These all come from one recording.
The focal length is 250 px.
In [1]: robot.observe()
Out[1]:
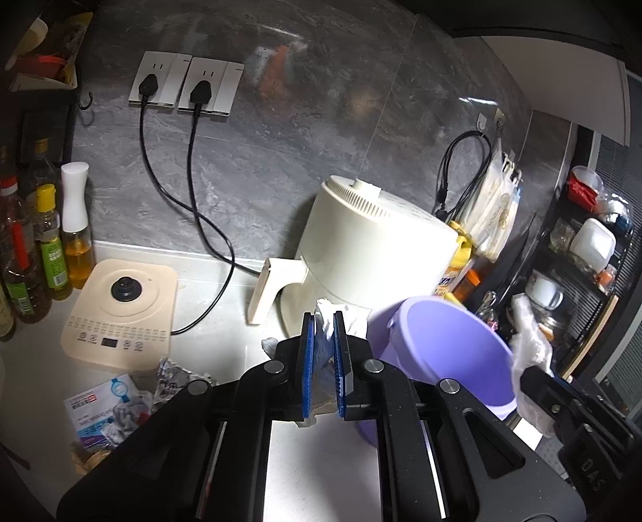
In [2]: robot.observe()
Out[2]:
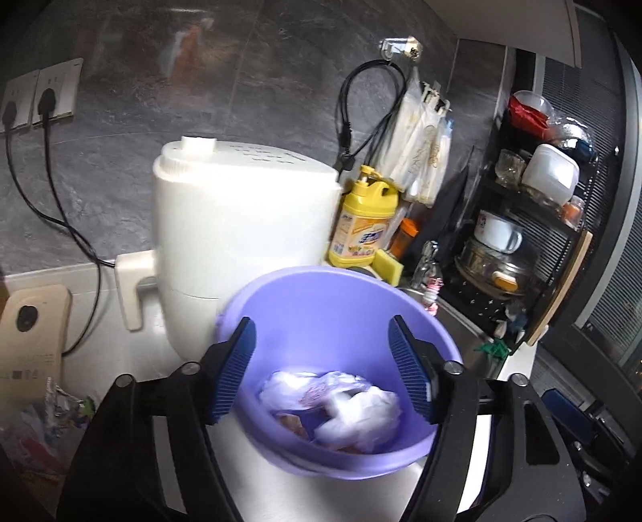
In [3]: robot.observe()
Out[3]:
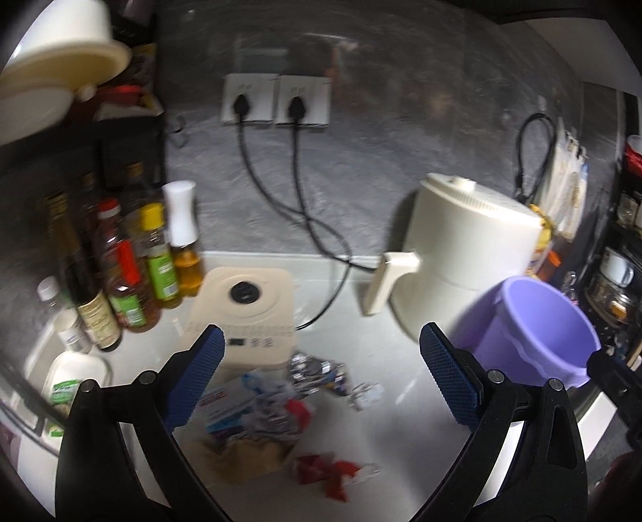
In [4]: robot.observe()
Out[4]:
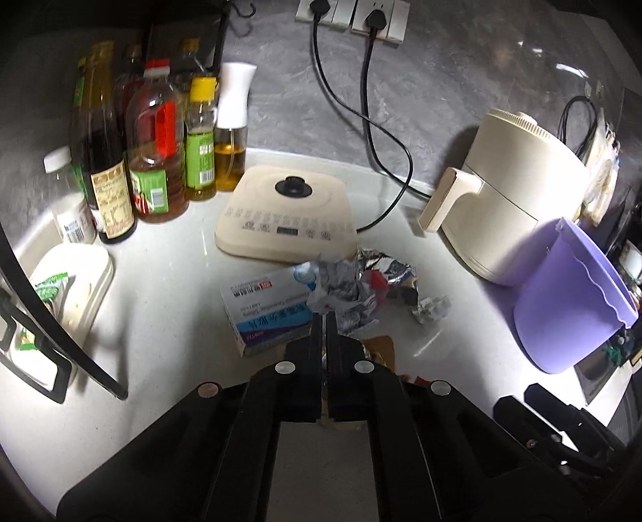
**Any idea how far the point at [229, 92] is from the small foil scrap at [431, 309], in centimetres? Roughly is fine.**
The small foil scrap at [431, 309] lies at a distance from the point at [229, 92] of about 39 cm.

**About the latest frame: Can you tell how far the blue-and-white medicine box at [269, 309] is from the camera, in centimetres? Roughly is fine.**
The blue-and-white medicine box at [269, 309] sits 20 cm from the camera.

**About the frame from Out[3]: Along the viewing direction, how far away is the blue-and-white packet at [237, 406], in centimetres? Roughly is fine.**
The camera sees the blue-and-white packet at [237, 406] at a depth of 24 cm.

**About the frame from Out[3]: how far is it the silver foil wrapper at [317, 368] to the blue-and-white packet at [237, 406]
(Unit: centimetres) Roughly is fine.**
Measured point to point, the silver foil wrapper at [317, 368] and the blue-and-white packet at [237, 406] are 11 cm apart.

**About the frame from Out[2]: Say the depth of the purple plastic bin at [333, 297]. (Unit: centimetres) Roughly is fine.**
In camera coordinates, the purple plastic bin at [333, 297] has a depth of 26 cm.

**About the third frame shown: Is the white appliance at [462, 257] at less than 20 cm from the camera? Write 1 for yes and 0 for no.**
0

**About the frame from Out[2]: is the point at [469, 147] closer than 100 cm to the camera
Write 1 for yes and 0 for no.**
1

